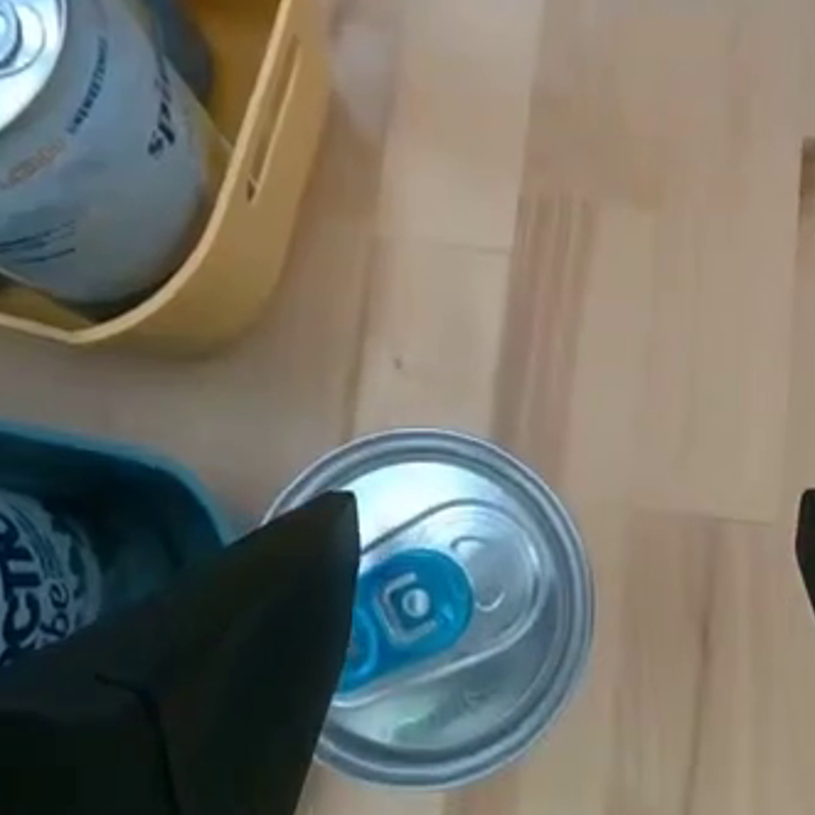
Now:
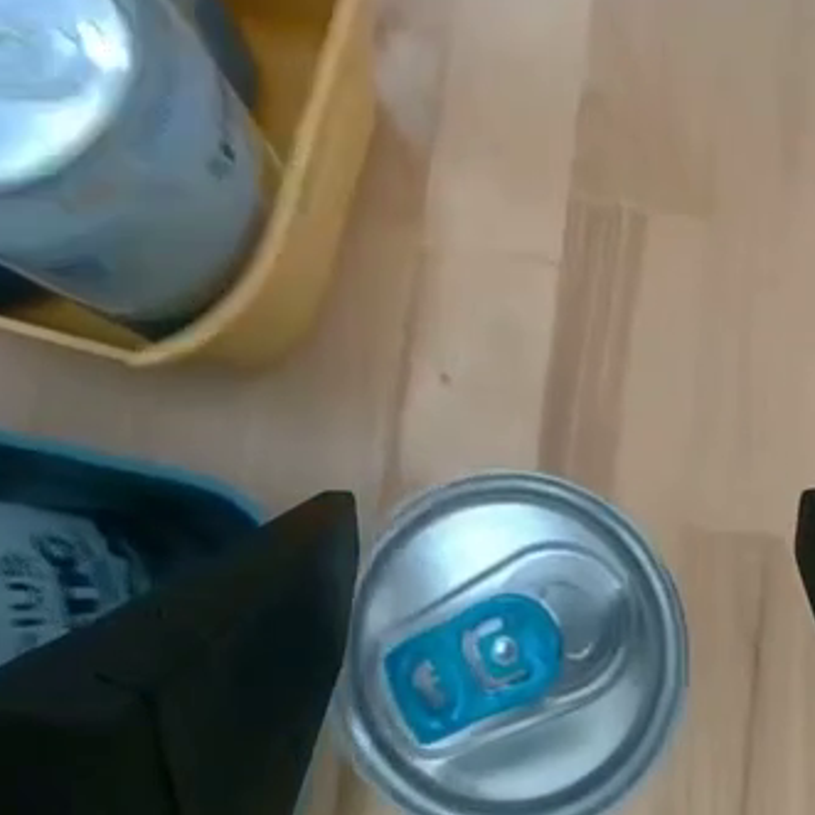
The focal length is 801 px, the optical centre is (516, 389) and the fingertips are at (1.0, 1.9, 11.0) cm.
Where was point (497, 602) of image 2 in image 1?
[410, 557]
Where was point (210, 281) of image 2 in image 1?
[154, 264]
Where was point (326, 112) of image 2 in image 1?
[271, 97]
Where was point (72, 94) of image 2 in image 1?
out of view
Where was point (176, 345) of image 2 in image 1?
[115, 325]
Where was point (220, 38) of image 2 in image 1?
[169, 25]
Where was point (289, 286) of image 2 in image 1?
[236, 270]
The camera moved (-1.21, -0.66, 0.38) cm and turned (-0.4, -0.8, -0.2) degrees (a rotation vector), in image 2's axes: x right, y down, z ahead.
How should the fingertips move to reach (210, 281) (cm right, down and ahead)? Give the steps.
In image 1: (154, 264)
Lens distortion: small
Corrected for the turn = (154, 264) rotated by (0.4, 0.8, 0.2) degrees = (167, 258)
Shift in x = 167 - 210 = -43 px
Pixels from centre = 167 - 516 = -349 px
Depth = (focal length · move right - pixels from centre · move ahead) / shift = (801 · (-1.21) - (-349) · 0.38) / (-43) = (-969.21 - (-132.62)) / (-43) = -836.59 / (-43) = 19.5 cm
Right of the camera = (x - centre x) · depth / focal length = (210 - 516) · 19.5 / 801 = -7.4 cm
Down from the camera = (y - centre y) · depth / focal length = (281 - 389) · 19.5 / 801 = -2.6 cm
From the fingertips = (right, down, depth) - fingertips = (-7.4, -2.6, 19.5) - (1.0, 1.9, 11.0) = (-8.4, -4.5, 8.5) cm
Between the fingers? no
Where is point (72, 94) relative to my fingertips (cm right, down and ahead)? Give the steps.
In image 1: out of view, so can't triangulate
Depth ≈ 14.4 cm
Right of the camera ≈ -8.1 cm
Down from the camera ≈ -5.4 cm
From the fingertips = (right, down, depth) - fingertips = (-8.1, -5.4, 14.4) - (1.0, 1.9, 11.0) = (-9.1, -7.3, 3.4) cm
Between the fingers? no
